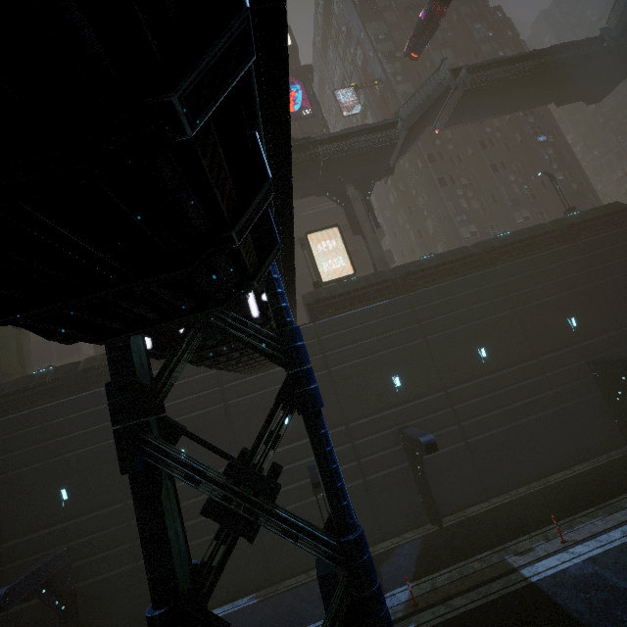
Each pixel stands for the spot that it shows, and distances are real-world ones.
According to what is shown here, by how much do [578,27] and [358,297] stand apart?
78208 mm

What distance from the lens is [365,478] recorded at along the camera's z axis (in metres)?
16.8

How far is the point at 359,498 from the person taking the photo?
16391 mm

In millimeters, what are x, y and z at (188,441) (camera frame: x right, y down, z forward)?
(-6699, 6856, 16812)

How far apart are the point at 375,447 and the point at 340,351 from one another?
18.0 ft

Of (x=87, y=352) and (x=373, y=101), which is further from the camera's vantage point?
(x=373, y=101)

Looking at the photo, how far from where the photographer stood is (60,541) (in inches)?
605

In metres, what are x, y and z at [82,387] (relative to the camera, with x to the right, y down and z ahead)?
(-12.86, 4.12, 17.47)

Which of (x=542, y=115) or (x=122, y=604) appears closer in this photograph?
(x=122, y=604)

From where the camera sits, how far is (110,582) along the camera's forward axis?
49.5ft

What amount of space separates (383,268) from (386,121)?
33.5 feet

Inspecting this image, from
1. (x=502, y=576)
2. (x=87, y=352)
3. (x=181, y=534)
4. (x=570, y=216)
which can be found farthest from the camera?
(x=87, y=352)

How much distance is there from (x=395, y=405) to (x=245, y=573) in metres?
11.4

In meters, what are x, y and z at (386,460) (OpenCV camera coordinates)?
(3.92, 7.91, 16.83)

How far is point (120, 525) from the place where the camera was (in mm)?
15680

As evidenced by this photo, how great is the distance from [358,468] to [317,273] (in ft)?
38.6

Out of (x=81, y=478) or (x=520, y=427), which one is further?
(x=520, y=427)

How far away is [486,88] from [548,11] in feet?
206

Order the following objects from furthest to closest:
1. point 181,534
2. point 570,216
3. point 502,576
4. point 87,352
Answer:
point 87,352 > point 570,216 > point 502,576 > point 181,534

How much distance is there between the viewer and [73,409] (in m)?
16.7

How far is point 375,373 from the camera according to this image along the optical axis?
18047mm

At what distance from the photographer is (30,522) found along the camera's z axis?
51.4 feet

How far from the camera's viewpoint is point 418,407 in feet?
57.5
